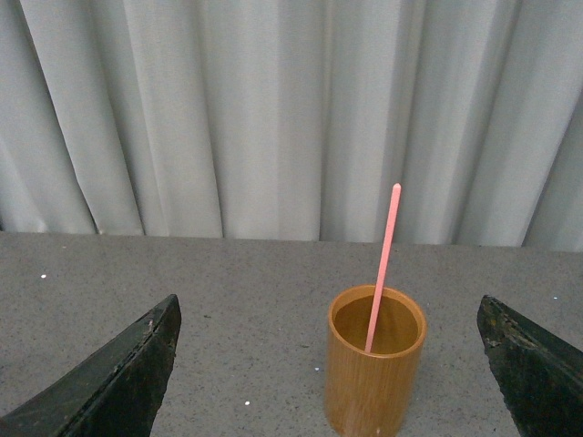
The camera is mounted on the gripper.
Measured left/right from the fingertips, the cup located at x=369, y=386 sits 0.053 m to the right.
The axial distance from the jaws to the cup located at x=369, y=386 is 0.108 m.
